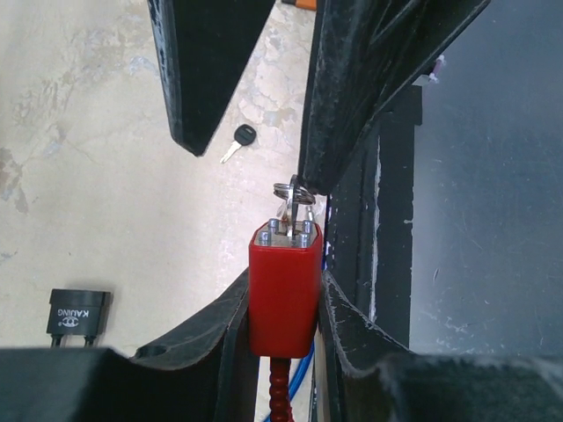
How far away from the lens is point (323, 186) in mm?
100

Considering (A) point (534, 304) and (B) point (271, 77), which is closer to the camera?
(A) point (534, 304)

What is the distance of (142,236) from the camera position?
0.474 metres

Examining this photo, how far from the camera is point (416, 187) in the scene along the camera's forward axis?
0.499 meters

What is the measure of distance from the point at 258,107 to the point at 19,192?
0.316 metres

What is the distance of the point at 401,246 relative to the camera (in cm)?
47.5

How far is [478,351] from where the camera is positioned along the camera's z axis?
17.37 inches

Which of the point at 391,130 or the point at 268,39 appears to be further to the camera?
the point at 268,39

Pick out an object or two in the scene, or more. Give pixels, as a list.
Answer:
- key (293,209)

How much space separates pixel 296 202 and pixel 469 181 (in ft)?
1.564

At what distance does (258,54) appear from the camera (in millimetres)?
557

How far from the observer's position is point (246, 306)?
0.337ft

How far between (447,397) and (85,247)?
503 millimetres

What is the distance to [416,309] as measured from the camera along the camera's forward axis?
453mm

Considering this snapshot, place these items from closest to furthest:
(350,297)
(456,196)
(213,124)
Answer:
(213,124) < (350,297) < (456,196)

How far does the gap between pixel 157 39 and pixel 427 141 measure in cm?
48.5

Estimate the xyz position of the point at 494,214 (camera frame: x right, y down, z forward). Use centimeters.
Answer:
(29.1, 0.4, 49.3)

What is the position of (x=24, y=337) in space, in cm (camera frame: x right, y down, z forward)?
(-28.4, 14.0, 43.6)
